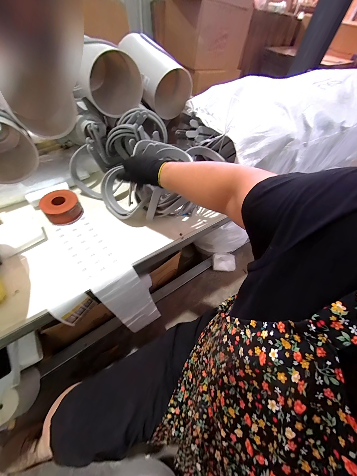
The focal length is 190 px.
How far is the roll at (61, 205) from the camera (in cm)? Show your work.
Opposite edges: (39, 207), (82, 207)
Physical size: about 13.0 cm
Size in pixels = 82 - 39 = 43 px
Depth = focal length * physical size / size in pixels = 190 * 13.0 / 43 = 57.4 cm
